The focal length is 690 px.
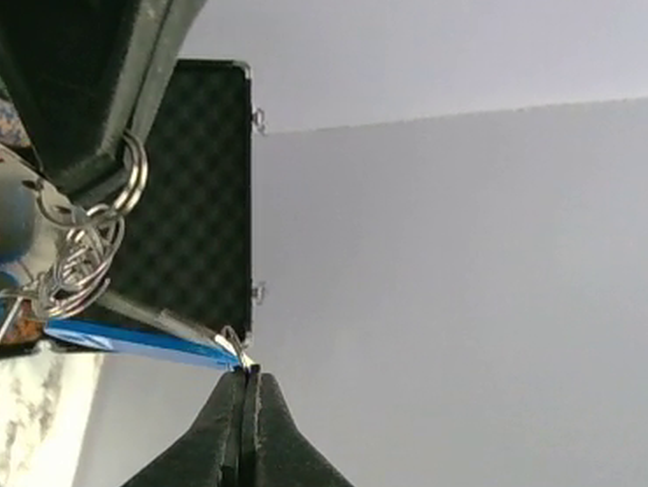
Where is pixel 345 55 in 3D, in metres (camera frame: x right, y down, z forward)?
(0.025, -0.223, 0.840)

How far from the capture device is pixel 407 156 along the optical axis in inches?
35.60

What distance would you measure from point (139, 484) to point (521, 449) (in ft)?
2.201

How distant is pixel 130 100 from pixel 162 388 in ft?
2.361

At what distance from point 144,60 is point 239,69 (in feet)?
1.991

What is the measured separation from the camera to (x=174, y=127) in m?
0.715

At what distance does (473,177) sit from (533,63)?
14.5 centimetres

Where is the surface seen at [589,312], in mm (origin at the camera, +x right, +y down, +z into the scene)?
(284, 75, 752)

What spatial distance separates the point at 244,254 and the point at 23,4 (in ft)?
1.899

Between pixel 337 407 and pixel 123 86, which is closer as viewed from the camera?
pixel 123 86

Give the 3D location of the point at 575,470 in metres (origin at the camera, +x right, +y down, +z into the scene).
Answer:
(0.246, 0.223, 0.674)

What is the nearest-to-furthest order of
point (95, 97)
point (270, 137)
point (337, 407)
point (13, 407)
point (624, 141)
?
1. point (95, 97)
2. point (13, 407)
3. point (337, 407)
4. point (624, 141)
5. point (270, 137)

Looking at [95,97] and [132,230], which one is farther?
[132,230]

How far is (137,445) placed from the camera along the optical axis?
0.775 m

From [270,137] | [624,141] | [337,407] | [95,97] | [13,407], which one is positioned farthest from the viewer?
[270,137]

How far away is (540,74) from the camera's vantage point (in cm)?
84.3

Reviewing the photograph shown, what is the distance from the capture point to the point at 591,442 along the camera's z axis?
0.685 meters

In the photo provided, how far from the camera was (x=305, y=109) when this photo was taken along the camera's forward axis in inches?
36.46

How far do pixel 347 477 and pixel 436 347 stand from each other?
17.2 cm

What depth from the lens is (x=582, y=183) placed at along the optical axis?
0.834m

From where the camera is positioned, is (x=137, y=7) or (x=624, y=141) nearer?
(x=137, y=7)

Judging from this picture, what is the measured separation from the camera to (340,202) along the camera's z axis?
888mm

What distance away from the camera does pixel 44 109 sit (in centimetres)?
13.1
